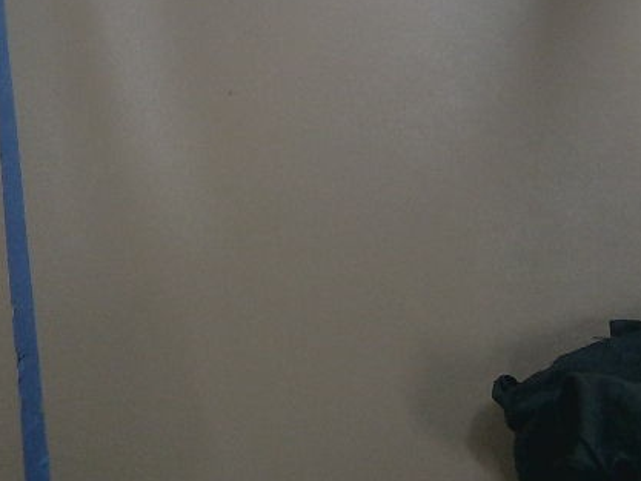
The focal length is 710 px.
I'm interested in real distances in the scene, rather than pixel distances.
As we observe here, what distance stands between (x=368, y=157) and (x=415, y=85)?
0.055 metres

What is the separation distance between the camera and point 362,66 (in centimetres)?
40.4

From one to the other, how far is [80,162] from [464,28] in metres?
0.230

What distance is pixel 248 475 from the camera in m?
0.315

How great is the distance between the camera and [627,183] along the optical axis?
14.62 inches

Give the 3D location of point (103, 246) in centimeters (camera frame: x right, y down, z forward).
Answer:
(-10.7, 0.3, 36.0)

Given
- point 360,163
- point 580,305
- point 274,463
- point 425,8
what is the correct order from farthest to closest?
1. point 425,8
2. point 360,163
3. point 580,305
4. point 274,463

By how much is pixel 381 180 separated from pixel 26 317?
7.28 inches

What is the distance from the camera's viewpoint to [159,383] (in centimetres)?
33.2

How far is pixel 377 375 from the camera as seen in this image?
1.088 feet

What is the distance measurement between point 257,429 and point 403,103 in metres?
0.189

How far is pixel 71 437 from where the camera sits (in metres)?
0.323

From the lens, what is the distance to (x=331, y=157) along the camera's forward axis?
38.0 cm

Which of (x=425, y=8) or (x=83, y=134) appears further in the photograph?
(x=425, y=8)

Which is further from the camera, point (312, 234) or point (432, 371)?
point (312, 234)

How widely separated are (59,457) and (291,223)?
14.8cm

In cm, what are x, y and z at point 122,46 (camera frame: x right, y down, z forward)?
(-11.3, -11.1, 41.1)

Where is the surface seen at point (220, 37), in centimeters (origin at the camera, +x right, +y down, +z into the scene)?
(-5.8, -11.8, 41.4)

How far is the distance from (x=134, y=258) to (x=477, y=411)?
7.04 inches

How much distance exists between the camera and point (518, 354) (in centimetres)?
33.5

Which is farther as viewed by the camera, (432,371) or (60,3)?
(60,3)

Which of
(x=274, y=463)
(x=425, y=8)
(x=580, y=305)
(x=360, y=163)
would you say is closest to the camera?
(x=274, y=463)

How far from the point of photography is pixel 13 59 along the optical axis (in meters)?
0.408
